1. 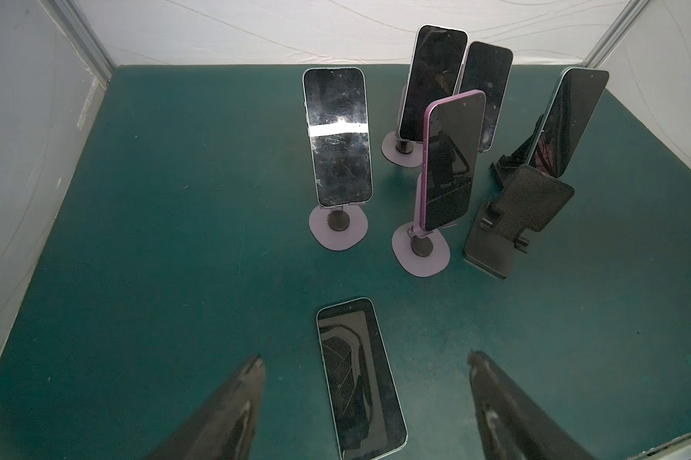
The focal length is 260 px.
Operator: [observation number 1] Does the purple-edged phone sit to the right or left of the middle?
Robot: right
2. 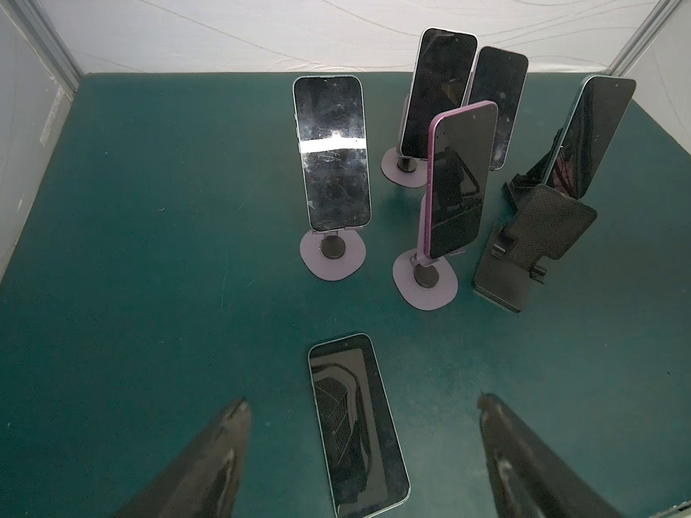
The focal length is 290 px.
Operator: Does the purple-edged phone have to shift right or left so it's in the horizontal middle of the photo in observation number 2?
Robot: left
